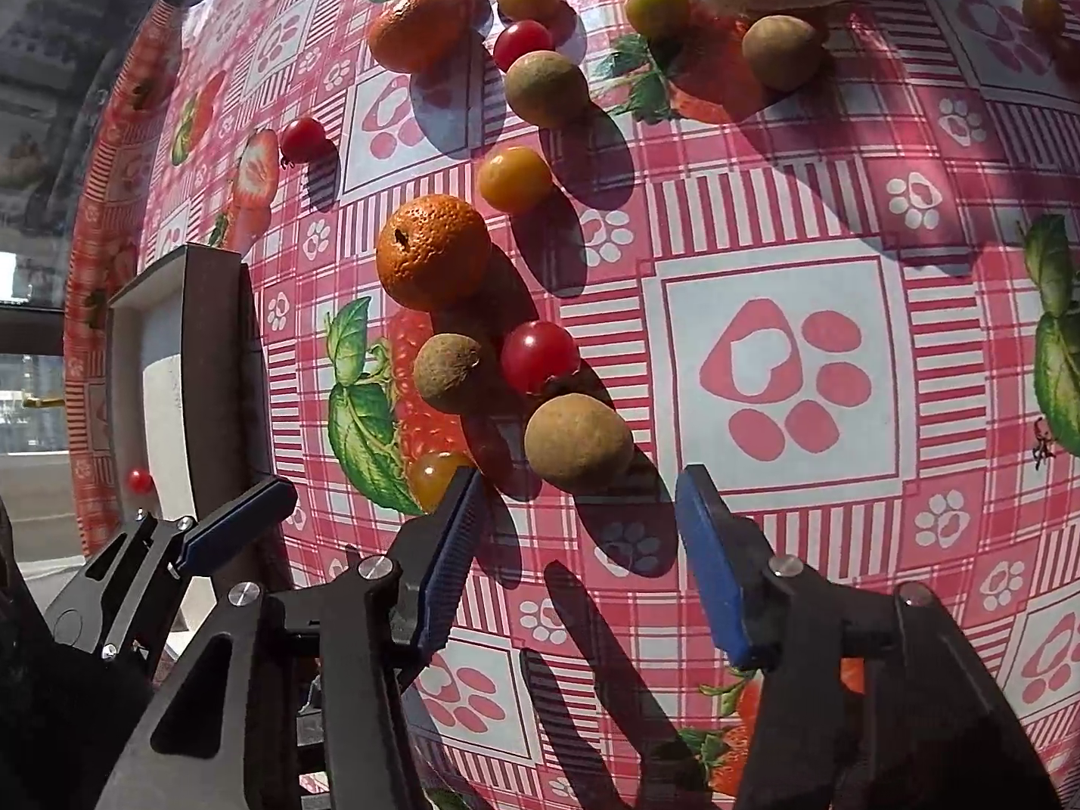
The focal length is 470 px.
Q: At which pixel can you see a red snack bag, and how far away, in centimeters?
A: The camera can't see the red snack bag from here.
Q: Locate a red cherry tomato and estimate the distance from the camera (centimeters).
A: (539, 357), 12.1 cm
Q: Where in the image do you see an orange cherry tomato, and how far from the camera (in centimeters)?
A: (515, 179), 12.7 cm
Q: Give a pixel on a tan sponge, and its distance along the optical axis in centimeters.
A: I don't see a tan sponge.
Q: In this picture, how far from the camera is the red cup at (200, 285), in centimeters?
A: There isn't a red cup in this view.
